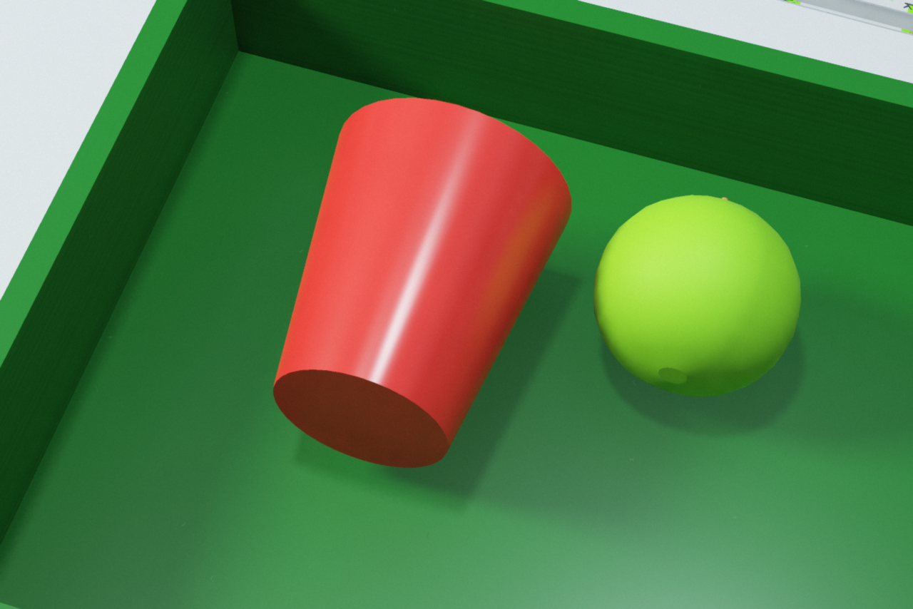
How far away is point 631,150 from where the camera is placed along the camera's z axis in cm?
75.0

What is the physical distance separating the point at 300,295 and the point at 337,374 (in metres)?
0.044

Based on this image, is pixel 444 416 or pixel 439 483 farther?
pixel 439 483

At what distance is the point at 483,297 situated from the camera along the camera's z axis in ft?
2.083

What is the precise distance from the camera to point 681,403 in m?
0.692

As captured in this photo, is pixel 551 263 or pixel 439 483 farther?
pixel 551 263

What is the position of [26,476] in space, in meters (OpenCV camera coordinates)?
(-0.156, 0.062, 0.669)

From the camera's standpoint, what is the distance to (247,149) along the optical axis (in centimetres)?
75.1

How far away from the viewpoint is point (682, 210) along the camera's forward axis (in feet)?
2.140

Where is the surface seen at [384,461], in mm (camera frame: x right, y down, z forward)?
(-26, 56, 659)

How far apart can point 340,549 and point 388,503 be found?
0.081 feet

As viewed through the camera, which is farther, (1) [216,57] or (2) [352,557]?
(1) [216,57]

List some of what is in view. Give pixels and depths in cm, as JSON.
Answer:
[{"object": "cup", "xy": [415, 277], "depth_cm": 62.4}]

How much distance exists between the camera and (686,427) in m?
0.687

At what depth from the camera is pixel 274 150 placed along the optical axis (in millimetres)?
751

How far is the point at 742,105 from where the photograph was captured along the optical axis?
703 millimetres

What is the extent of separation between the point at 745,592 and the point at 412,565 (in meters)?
0.119

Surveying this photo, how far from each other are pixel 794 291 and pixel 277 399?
18.7cm
